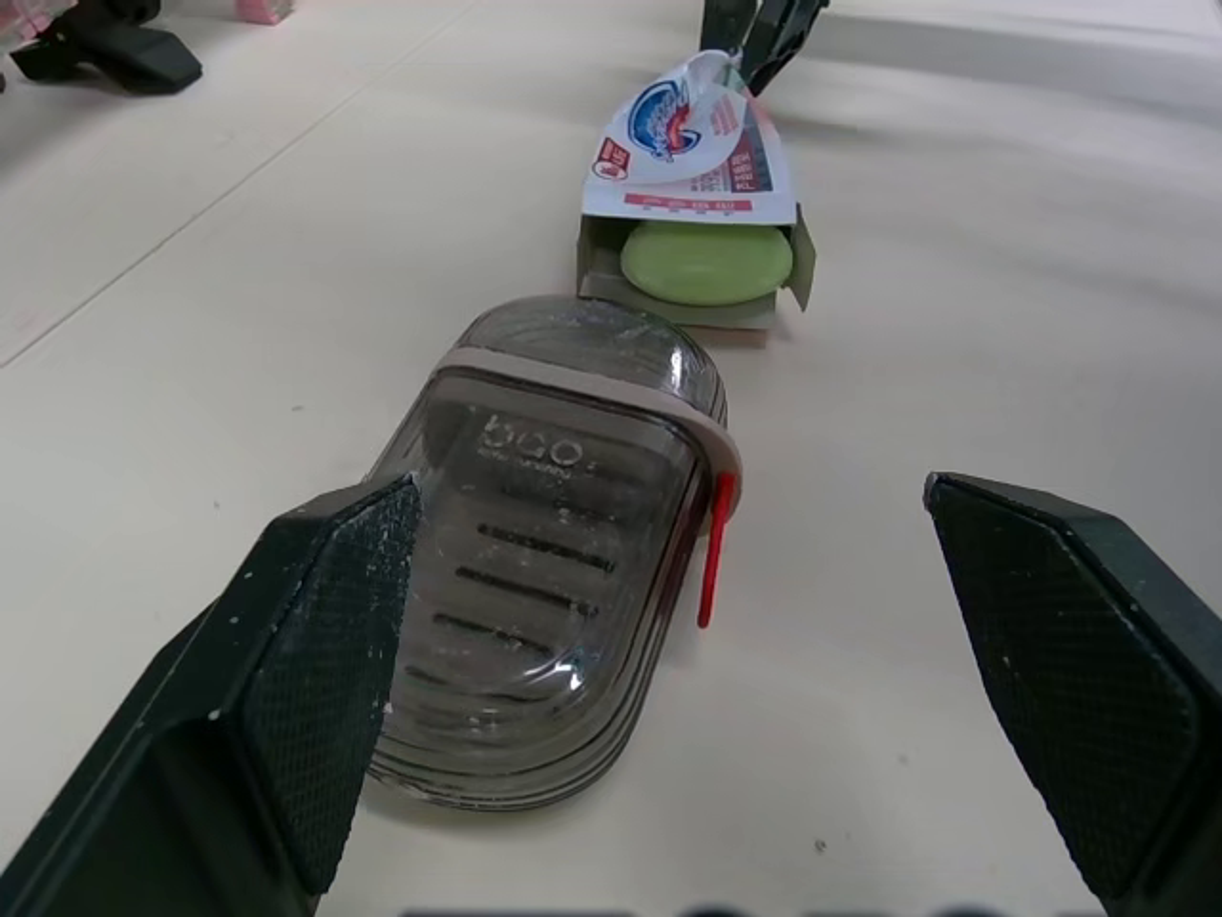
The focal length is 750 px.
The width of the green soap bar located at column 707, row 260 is 2.2 centimeters.
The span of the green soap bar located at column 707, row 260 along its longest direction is 4.8 centimeters.
